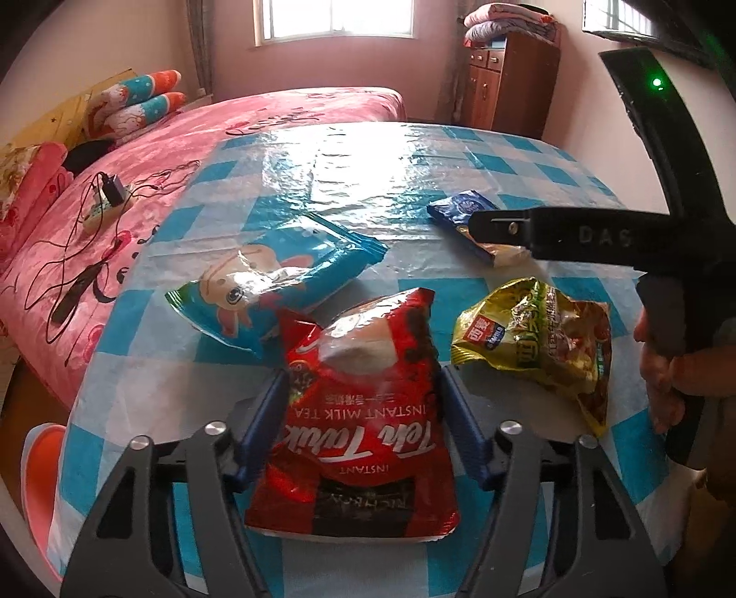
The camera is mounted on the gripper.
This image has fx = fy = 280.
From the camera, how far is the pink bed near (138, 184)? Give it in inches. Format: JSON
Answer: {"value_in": 20.9}
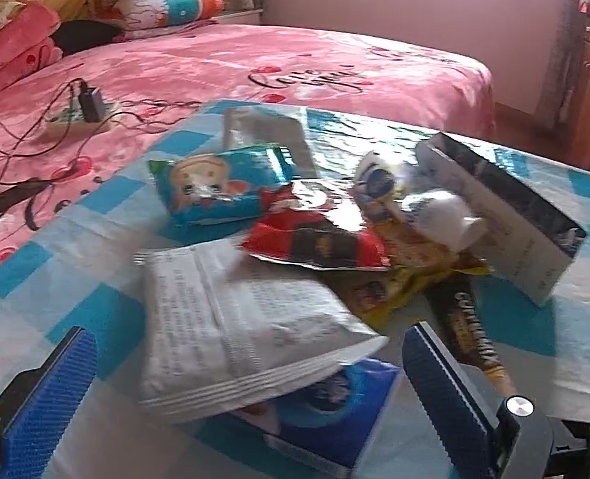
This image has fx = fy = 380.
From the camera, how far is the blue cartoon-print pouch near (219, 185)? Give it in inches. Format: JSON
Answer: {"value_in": 10.5}
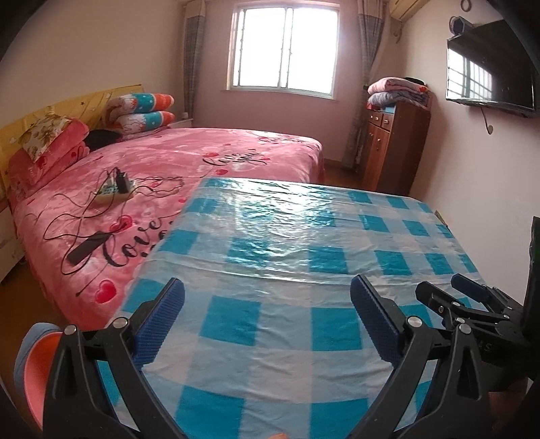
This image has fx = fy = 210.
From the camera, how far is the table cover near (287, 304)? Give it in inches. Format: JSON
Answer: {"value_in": 8.6}
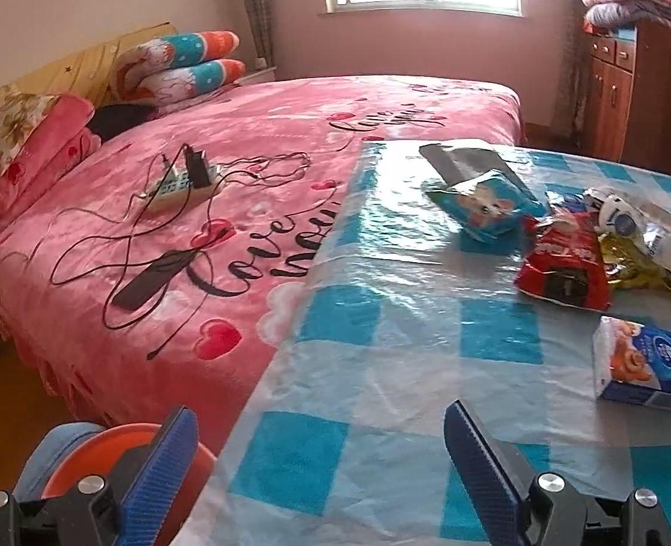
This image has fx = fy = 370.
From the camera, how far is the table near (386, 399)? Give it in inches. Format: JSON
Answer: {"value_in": 7.8}
